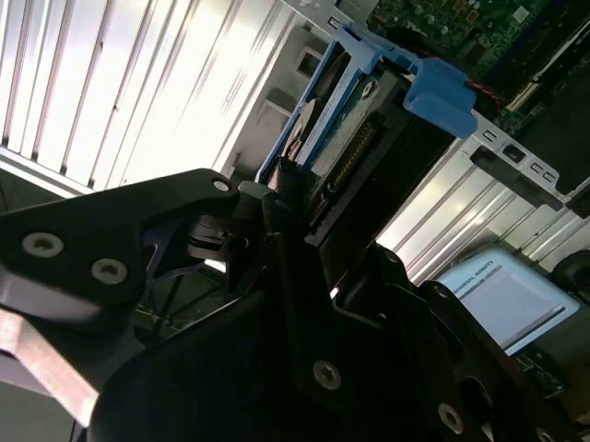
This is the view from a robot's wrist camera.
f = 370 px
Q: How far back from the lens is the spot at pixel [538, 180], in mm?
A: Somewhere near 306 millimetres.
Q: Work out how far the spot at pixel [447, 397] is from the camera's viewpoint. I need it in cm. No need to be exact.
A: I'd say 7 centimetres.
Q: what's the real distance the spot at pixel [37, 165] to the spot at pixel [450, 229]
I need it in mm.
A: About 602 millimetres apart.
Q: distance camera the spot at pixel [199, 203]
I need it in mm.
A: Roughly 99 millimetres.
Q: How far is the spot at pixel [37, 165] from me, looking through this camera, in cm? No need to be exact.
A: Approximately 51 centimetres.
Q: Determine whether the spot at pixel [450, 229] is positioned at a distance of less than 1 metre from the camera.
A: yes
